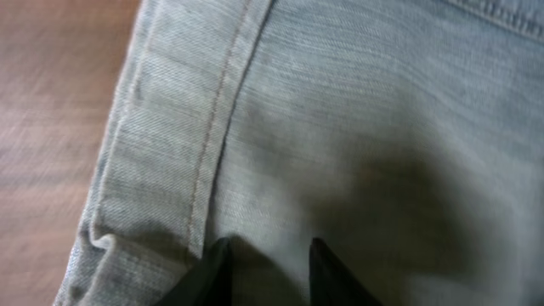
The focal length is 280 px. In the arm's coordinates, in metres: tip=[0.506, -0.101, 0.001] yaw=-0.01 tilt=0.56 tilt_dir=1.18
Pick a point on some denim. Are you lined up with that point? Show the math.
Denim: pixel (331, 119)
Spot straight below the gripper: (266, 247)
Error right in the image ~ 0.026 m
Error up in the image ~ 0.048 m
Image right, in the arm's axes = (cos(yaw), sin(yaw)) = (cos(-0.01), sin(-0.01)) = (1.000, -0.010)
Image up, in the arm's axes = (-sin(yaw), cos(yaw)) = (0.010, 1.000)
Move = error right * image right + error up * image up = 0.026 * (1.000, -0.010) + 0.048 * (0.010, 1.000) = (0.026, 0.048) m
New position = tip + move = (0.506, -0.101) + (0.026, 0.048) = (0.532, -0.053) m
Length of the move = sqrt(0.026**2 + 0.048**2) = 0.055 m
Lined up (within 0.02 m)? 0.055 >= 0.02, so no
